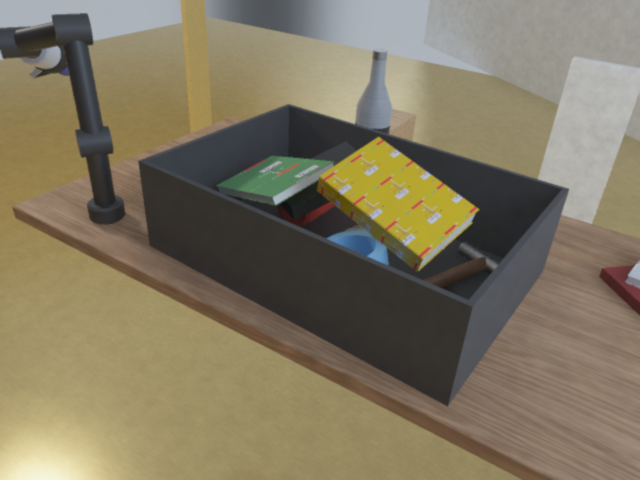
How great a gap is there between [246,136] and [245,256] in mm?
349

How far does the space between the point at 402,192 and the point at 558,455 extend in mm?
416

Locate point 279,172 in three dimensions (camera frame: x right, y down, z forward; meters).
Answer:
(-0.072, -0.121, 1.004)

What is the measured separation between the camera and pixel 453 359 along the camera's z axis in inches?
27.78

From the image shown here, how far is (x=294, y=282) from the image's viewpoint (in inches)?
32.64

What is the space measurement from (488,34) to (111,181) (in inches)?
192.81

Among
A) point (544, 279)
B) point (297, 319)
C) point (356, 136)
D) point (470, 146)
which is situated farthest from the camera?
point (470, 146)

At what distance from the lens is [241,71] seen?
16.183 feet

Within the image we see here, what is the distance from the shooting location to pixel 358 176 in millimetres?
878

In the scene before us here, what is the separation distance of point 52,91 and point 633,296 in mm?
4352

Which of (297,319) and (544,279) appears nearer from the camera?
(297,319)

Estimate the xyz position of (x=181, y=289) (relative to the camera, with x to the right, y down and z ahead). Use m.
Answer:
(-0.229, 0.082, 0.929)

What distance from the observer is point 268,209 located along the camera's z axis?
1162 millimetres

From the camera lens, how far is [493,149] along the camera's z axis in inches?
146.40

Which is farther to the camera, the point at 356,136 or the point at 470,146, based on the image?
the point at 470,146

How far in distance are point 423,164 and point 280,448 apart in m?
1.030

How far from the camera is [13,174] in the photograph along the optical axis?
10.109ft

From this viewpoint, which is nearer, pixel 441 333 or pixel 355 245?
pixel 441 333

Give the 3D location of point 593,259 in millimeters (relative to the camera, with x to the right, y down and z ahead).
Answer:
(520, 37, 1068)

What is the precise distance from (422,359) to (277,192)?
0.356 metres

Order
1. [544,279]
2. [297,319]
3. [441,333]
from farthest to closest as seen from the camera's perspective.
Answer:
[544,279] > [297,319] > [441,333]

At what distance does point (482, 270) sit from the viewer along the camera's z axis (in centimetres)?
99.6

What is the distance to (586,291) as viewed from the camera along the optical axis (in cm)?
98.0
